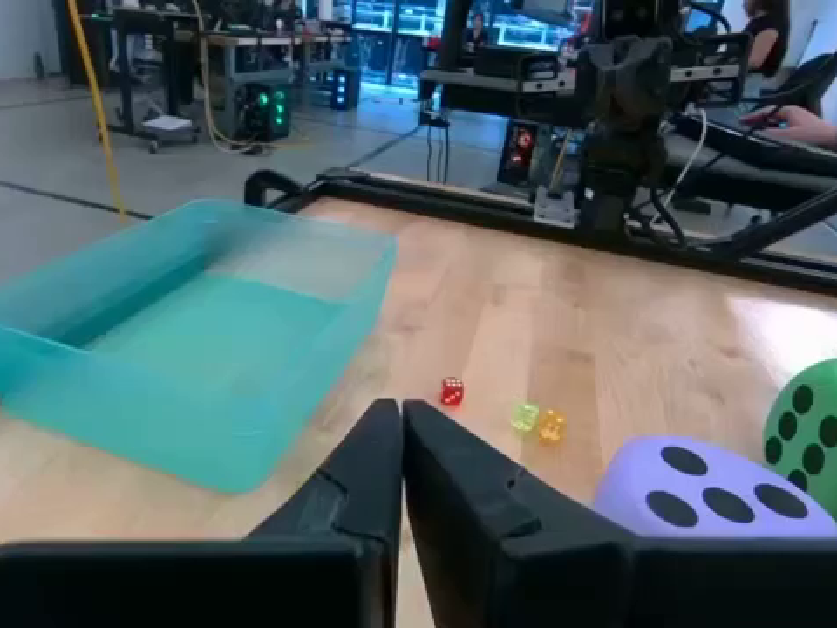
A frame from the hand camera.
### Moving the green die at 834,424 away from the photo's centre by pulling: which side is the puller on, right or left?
right

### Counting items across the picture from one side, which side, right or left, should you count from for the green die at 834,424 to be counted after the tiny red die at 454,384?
left

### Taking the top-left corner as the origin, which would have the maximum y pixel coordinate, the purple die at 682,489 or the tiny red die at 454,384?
the purple die

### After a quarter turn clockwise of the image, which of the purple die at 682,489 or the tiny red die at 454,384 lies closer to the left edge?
the purple die

